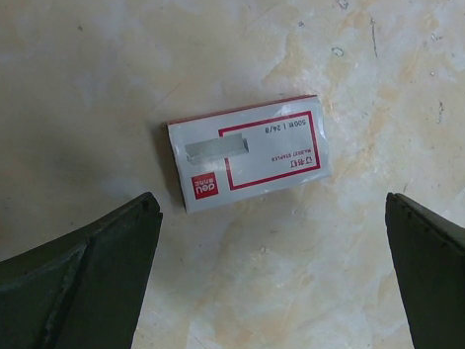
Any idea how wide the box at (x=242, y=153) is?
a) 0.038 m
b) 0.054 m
a) 0.038 m
